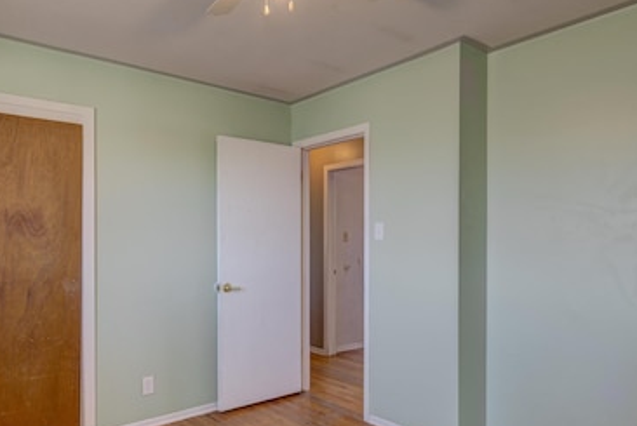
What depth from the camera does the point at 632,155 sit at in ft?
7.78

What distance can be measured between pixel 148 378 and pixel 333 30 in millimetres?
2405

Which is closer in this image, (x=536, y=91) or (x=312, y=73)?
(x=536, y=91)

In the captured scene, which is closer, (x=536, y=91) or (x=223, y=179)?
(x=536, y=91)

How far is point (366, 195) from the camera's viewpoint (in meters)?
3.33

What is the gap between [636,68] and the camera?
2.39 meters

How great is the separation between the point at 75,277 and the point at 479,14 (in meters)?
2.66

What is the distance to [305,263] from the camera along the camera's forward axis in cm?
390

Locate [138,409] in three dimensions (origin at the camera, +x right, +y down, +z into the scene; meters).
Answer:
(-1.18, 1.29, 3.00)

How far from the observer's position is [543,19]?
102 inches

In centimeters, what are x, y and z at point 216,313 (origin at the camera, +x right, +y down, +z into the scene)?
(-74, 74, 341)

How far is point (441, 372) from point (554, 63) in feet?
5.96

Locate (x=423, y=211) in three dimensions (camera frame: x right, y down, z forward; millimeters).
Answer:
(633, 2, 2939)

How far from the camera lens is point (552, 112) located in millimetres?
2688

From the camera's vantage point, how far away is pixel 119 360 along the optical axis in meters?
2.96

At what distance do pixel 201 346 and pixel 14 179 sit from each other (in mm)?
1563

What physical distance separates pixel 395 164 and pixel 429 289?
2.71ft

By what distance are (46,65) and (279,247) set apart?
6.22 ft

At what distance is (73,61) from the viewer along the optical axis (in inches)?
117

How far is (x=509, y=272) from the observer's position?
282 cm
